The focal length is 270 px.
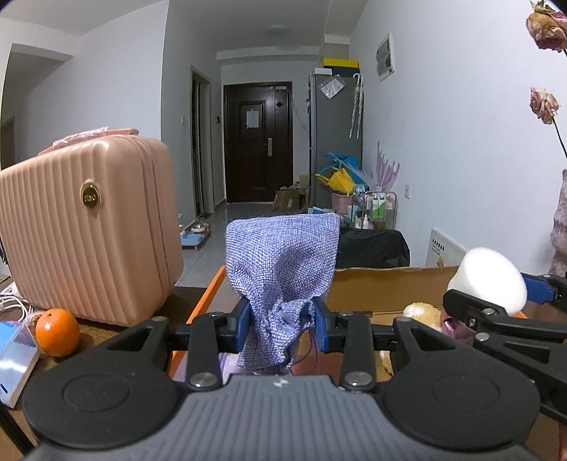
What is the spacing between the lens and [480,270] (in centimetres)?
13.5

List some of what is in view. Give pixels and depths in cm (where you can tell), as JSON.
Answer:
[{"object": "pink ribbed case", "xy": [85, 227], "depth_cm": 23.0}, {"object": "orange", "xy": [57, 332]}, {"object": "lavender woven drawstring pouch", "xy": [284, 262], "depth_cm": 15.8}]

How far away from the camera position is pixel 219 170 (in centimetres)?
423.4

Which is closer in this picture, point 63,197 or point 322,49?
point 63,197

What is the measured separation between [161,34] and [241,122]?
2413 mm

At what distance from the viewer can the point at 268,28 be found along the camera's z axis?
2794 millimetres

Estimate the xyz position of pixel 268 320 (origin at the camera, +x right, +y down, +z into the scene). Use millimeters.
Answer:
(-7, 45, 138)

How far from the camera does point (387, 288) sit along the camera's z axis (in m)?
0.316

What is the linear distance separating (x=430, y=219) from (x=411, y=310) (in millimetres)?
1218

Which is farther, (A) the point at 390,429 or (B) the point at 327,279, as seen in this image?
(B) the point at 327,279

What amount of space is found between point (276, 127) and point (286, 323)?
14.778 ft

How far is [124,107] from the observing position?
208.0cm

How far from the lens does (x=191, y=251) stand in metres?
2.537

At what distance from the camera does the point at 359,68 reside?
239.2 cm

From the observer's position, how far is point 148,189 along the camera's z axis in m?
0.270

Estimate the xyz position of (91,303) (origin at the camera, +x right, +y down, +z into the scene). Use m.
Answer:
(-0.239, 0.082, 0.263)

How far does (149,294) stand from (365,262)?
85.8 cm

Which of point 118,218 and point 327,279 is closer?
point 327,279
